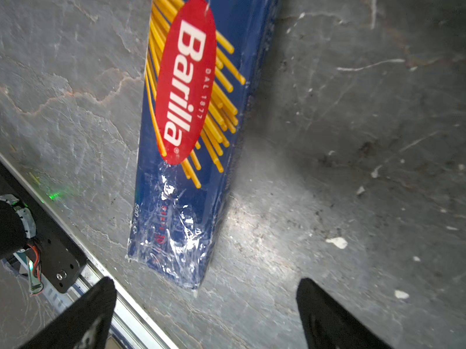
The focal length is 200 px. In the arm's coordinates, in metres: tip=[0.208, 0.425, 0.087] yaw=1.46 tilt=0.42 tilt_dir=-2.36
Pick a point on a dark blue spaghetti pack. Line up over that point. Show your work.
Dark blue spaghetti pack: at (208, 44)
Where the gripper would land: (234, 219)
Gap right in the image ≈ -0.008 m
Gap up in the image ≈ 0.111 m
Image right, in the arm's axes = (cos(yaw), sin(yaw)) = (cos(1.46), sin(1.46)) = (0.111, 0.994)
Image up, in the arm's axes = (-sin(yaw), cos(yaw)) = (-0.994, 0.111)
Move = gap right × image right + gap up × image up = -0.008 × (0.111, 0.994) + 0.111 × (-0.994, 0.111) = (-0.111, 0.004) m
Goal = tip + move = (0.208, 0.425) + (-0.111, 0.004) = (0.097, 0.429) m
Length of the move = √((-0.111)² + 0.004²) = 0.111 m
Lined up before moving (within 0.02 m)? 0.111 ≥ 0.02, so no
